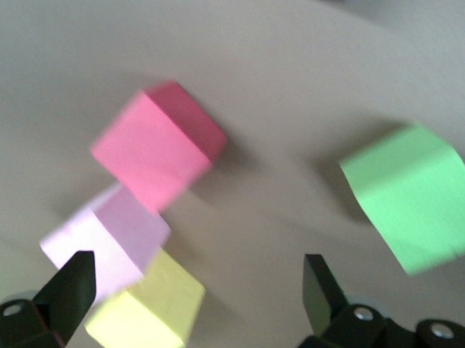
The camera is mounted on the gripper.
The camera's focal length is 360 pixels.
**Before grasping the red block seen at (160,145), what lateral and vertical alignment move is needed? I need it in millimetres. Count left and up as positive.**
28, 52

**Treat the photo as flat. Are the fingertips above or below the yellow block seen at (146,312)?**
above

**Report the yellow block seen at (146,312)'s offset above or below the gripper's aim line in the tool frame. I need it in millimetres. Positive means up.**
-76

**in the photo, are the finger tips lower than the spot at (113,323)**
no

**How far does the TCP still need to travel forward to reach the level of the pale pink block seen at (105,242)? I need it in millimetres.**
85

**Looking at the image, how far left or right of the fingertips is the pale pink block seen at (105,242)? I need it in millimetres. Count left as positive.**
73

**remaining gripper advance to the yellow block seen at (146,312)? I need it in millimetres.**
91

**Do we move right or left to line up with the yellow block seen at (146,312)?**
left

